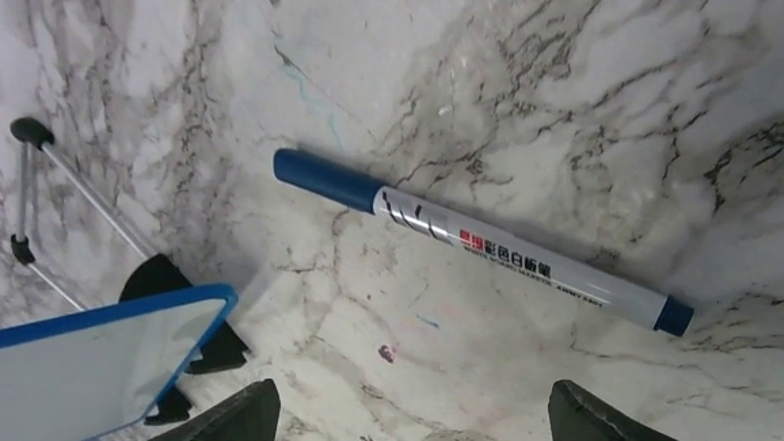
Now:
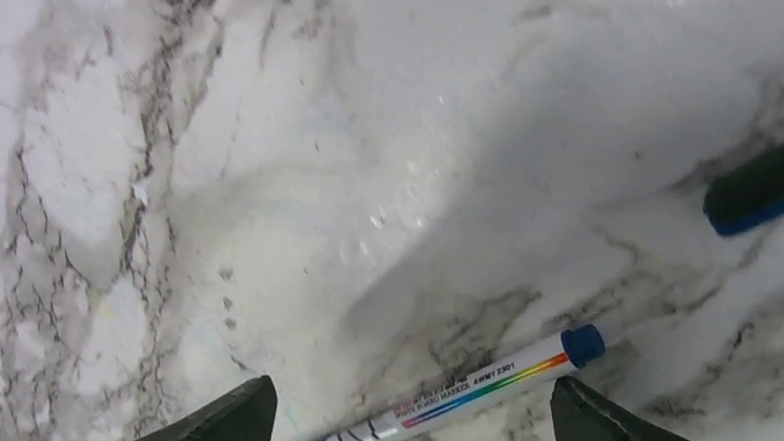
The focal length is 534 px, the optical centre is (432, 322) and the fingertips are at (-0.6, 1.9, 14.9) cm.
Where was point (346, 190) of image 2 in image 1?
out of view
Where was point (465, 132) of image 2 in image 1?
out of view
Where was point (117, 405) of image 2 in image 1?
[165, 110]
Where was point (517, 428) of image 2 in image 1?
[583, 153]
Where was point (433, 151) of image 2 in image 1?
out of view
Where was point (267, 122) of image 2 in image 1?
out of view
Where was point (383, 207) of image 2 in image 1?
out of view
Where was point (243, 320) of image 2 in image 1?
out of view
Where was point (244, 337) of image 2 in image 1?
[289, 18]
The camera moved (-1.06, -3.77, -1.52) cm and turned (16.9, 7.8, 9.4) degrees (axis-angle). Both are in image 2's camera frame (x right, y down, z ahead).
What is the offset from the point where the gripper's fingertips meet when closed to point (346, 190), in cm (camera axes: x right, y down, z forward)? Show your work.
In image 1: out of view, so can't triangulate
Estimated depth ≈ 14.7 cm
Right of the camera = (x - centre x) · depth / focal length = (346 - 432) · 14.7 / 534 = -2.4 cm
Down from the camera = (y - centre y) · depth / focal length = (190 - 322) · 14.7 / 534 = -3.6 cm
Offset = (right, down, depth) - fingertips = (-2.4, -3.6, 14.7) - (-0.6, 1.9, 14.9) = (-1.8, -5.5, -0.2) cm
Is that point where the fingertips would close? no
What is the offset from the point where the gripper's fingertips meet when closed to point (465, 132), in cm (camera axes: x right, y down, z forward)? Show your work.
In image 1: out of view, so can't triangulate
Estimated depth ≈ 12.9 cm
Right of the camera = (x - centre x) · depth / focal length = (465 - 432) · 12.9 / 534 = 0.8 cm
Down from the camera = (y - centre y) · depth / focal length = (132 - 322) · 12.9 / 534 = -4.6 cm
Offset = (right, down, depth) - fingertips = (0.8, -4.6, 12.9) - (-0.6, 1.9, 14.9) = (1.4, -6.5, -2.0) cm
Is that point where the fingertips would close? no
